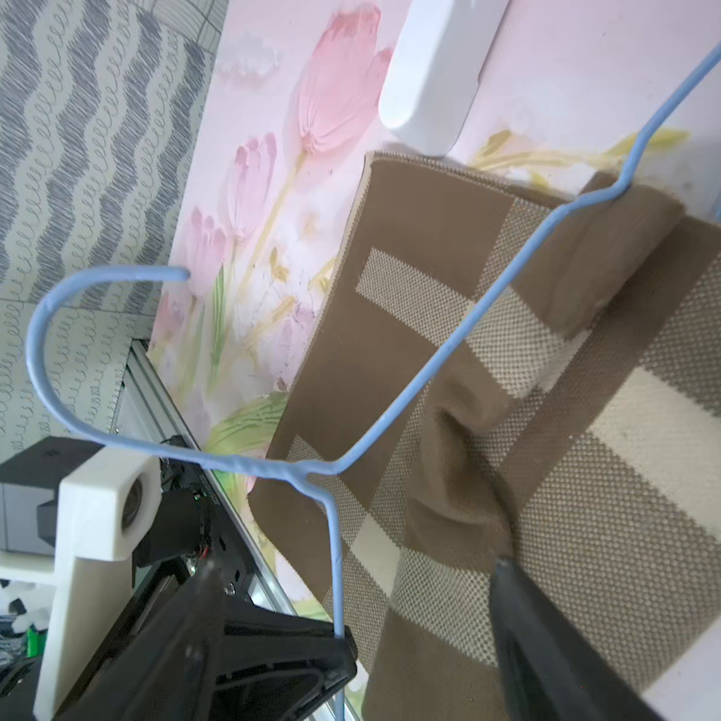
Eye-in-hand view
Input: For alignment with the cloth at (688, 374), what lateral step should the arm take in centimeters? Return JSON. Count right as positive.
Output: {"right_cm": 12.6}
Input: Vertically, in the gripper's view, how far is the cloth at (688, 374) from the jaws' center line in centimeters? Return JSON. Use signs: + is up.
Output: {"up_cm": 1.3}
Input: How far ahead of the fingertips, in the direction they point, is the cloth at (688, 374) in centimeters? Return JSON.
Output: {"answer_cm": 7.2}
